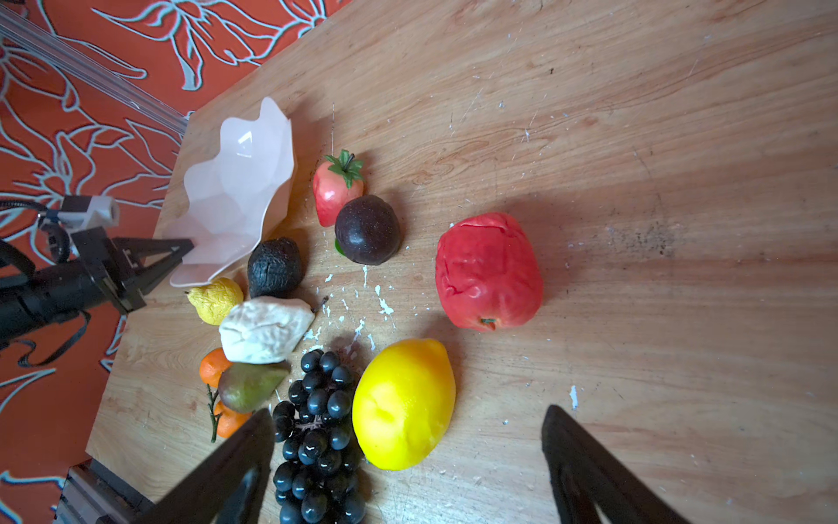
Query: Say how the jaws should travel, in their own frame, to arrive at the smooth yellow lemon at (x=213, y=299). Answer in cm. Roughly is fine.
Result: Shift 25 cm left, 13 cm down and 25 cm forward.
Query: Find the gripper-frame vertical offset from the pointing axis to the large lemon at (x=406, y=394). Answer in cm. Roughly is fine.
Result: The up/down move of the end effector in its own frame that lines it up with the large lemon at (x=406, y=394) is 7 cm down.
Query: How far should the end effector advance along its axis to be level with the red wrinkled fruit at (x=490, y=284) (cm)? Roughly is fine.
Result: About 8 cm.
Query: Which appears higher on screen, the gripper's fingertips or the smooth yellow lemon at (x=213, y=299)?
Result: In the picture, the smooth yellow lemon at (x=213, y=299) appears higher than the gripper's fingertips.
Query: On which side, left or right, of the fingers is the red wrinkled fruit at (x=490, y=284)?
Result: From what I can see, right.
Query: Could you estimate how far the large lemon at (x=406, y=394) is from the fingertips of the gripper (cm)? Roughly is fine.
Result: Distance is 10 cm.
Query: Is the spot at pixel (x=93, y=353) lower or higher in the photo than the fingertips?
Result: The spot at pixel (x=93, y=353) is higher in the photo.
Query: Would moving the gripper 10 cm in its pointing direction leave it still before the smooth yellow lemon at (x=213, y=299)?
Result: Yes.
